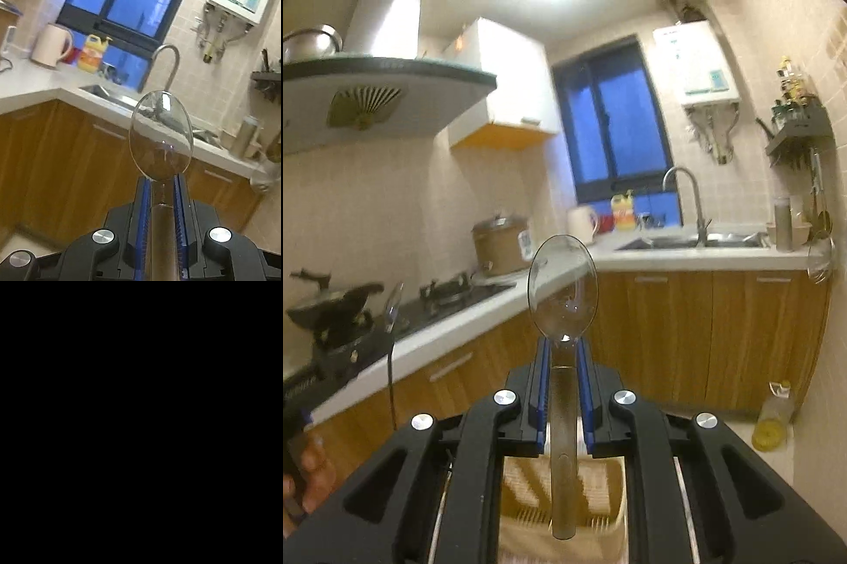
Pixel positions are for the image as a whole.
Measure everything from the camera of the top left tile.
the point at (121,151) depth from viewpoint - 112.3 centimeters
